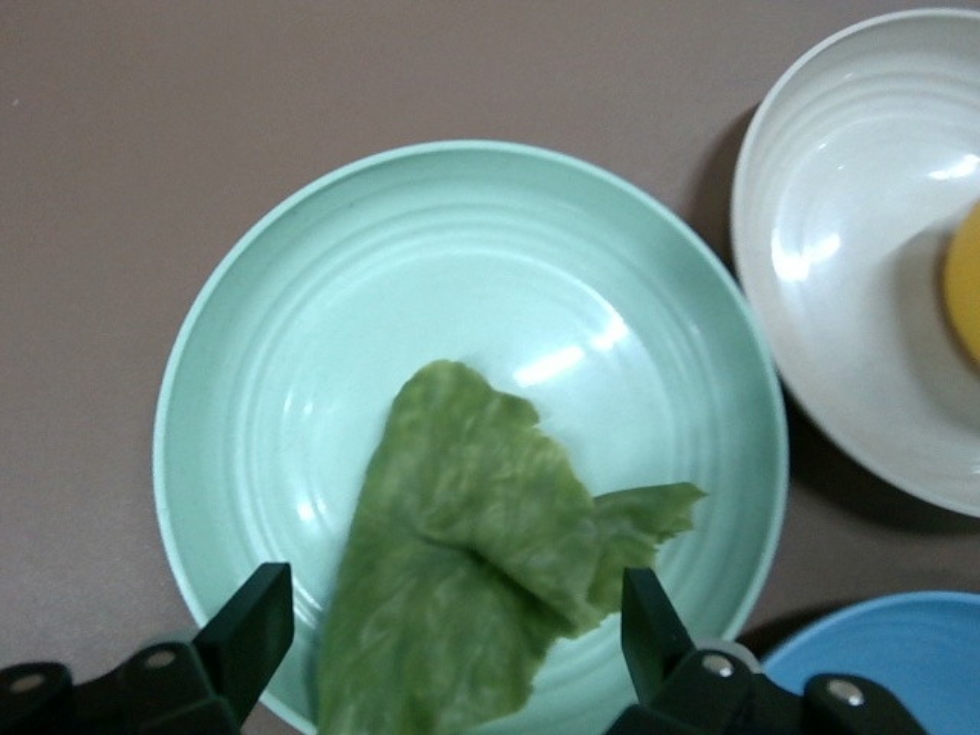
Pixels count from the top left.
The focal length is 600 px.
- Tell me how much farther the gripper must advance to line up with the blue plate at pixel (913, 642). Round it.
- 4 centimeters.
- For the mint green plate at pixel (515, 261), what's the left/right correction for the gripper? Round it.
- Right by 2 centimeters.
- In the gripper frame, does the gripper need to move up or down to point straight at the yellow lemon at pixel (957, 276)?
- Up.
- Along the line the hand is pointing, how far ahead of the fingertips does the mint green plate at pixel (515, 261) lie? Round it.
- 6 centimeters.
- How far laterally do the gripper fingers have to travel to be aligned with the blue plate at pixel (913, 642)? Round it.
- Right by 16 centimeters.
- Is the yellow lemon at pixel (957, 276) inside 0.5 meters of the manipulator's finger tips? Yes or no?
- Yes.
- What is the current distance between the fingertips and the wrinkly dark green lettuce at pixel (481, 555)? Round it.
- 2 centimeters.
